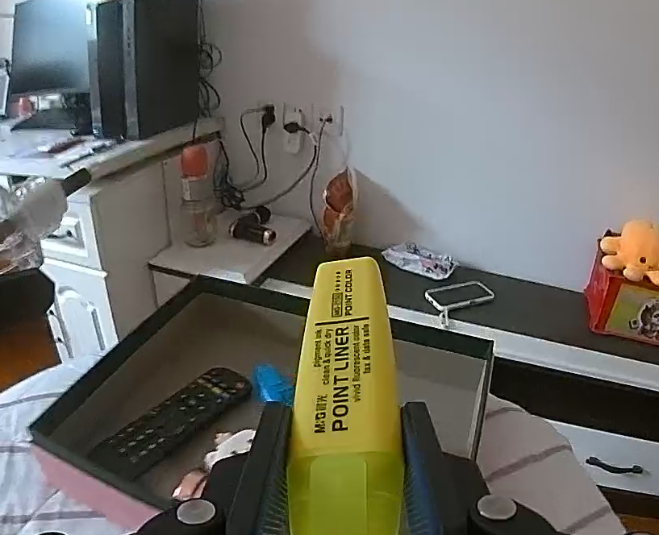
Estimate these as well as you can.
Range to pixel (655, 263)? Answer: 92.8 centimeters
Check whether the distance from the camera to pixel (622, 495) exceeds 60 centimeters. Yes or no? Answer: yes
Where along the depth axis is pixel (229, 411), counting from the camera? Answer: 37.1 centimeters
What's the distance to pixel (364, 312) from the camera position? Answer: 13.2 centimeters
